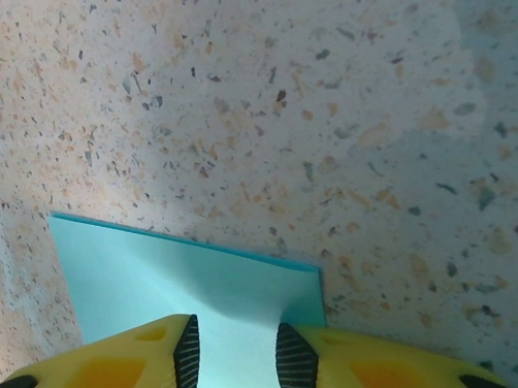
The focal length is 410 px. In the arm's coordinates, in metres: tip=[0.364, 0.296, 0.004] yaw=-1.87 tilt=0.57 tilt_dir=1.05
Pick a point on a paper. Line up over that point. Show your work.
Paper: pixel (130, 278)
Spot straight below the gripper: (253, 326)
Offset right in the image ≈ -0.042 m
Offset up in the image ≈ -0.002 m
Image right, in the arm's axes = (cos(yaw), sin(yaw)) = (cos(-1.87), sin(-1.87)) = (-0.295, -0.956)
Image up, in the arm's axes = (-sin(yaw), cos(yaw)) = (0.956, -0.295)
Move = offset right * image right + offset up * image up = -0.042 * (-0.295, -0.956) + (-0.002) * (0.956, -0.295) = (0.010, 0.041) m
Goal = tip + move = (0.364, 0.296) + (0.010, 0.041) = (0.374, 0.337) m
Distance to move = sqrt(0.010^2 + 0.041^2) = 0.042 m
Lined up before moving (within 0.02 m)? 0.042 >= 0.02, so no
